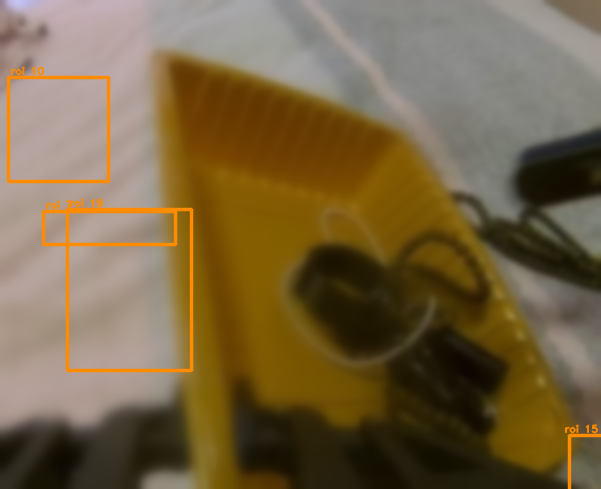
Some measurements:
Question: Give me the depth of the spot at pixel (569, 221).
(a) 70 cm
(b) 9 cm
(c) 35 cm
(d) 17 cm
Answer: c

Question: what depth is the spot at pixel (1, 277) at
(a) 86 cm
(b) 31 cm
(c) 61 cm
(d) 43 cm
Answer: b

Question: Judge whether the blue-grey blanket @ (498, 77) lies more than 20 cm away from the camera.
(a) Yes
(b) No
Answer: a

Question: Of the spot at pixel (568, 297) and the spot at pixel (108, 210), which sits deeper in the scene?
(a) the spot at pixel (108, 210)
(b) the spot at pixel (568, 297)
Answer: a

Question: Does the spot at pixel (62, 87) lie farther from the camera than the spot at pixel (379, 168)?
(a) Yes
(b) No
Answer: a

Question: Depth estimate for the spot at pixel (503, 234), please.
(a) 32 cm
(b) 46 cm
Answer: a

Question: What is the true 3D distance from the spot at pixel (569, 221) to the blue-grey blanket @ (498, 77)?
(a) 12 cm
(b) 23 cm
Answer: b

